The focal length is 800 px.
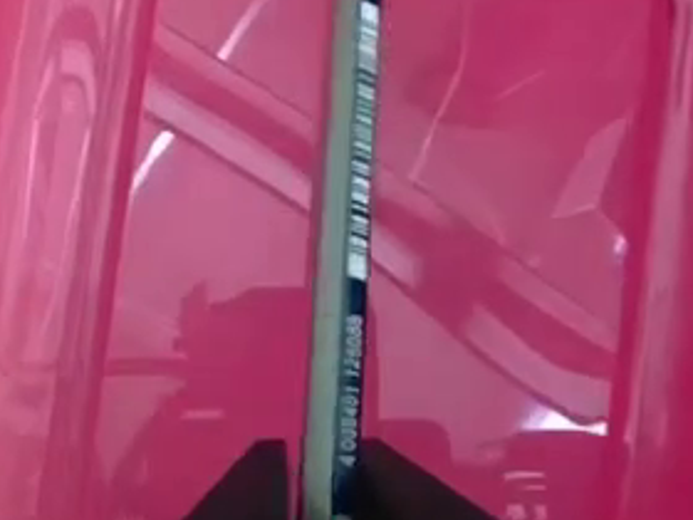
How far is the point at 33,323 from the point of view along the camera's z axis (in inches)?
5.41

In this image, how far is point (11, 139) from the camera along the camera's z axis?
5.62 inches

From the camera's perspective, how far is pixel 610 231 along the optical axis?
5.29 inches

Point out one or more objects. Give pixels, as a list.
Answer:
- thin pencil [352,204]

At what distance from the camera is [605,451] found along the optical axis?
130mm

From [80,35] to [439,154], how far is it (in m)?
0.068

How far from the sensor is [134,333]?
0.447 ft

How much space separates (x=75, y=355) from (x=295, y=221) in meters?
0.045

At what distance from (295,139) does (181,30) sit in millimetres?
29

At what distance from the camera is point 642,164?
0.443 feet

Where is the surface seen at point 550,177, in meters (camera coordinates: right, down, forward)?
(0.032, -0.013, 0.135)

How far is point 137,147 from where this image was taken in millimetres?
141

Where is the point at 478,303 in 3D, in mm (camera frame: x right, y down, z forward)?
(21, 7, 134)

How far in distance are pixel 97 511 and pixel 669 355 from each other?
0.097 m

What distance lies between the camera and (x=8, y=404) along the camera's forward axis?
13.5 cm
